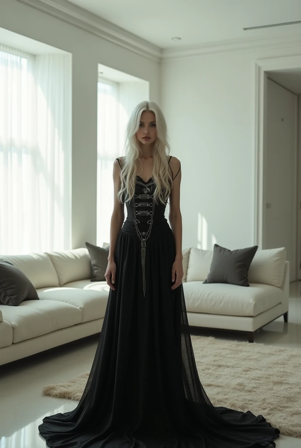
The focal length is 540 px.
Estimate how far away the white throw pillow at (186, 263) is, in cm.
595.7
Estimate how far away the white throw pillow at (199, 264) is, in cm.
580.1
